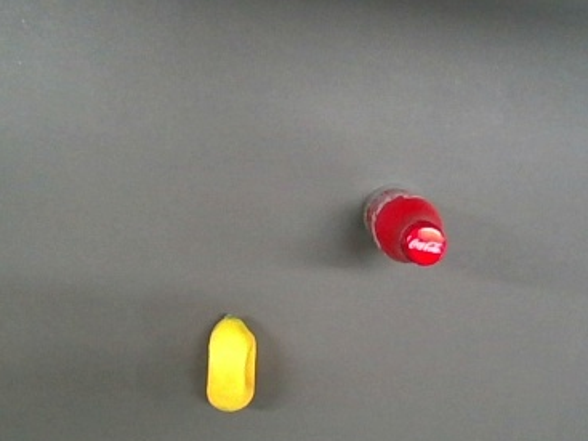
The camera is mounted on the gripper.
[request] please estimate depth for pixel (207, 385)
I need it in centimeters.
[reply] ~61.4 cm
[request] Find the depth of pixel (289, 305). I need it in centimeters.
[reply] ~60.7 cm
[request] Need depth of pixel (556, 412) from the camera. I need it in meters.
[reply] ~0.633 m
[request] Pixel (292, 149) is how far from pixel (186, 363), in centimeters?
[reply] ~23.0 cm
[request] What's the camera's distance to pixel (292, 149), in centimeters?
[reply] ~58.5 cm
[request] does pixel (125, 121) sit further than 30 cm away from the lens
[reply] Yes
